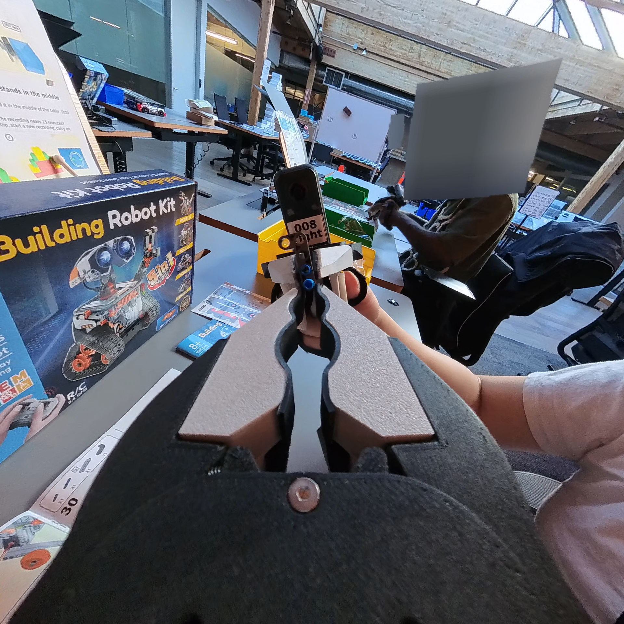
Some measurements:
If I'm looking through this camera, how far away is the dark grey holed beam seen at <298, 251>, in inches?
5.7

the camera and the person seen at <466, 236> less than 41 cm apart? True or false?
false

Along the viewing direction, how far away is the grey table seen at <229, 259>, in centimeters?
68.4

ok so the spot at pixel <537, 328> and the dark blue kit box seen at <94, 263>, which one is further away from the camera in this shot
spot at pixel <537, 328>

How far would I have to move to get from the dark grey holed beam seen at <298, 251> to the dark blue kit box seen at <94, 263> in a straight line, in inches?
9.5

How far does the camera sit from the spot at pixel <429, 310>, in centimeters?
112.1

